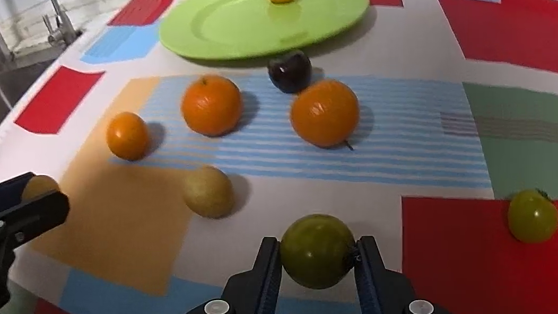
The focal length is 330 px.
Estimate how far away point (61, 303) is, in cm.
13.0
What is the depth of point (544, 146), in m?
0.187
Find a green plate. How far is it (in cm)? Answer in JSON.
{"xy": [228, 19], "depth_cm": 31.9}
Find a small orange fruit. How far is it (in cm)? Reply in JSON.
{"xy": [211, 103], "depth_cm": 18.9}
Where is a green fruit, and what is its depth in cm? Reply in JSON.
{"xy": [317, 244], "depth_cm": 10.5}
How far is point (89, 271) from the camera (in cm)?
14.5
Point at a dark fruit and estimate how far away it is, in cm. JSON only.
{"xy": [290, 72], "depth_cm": 21.7}
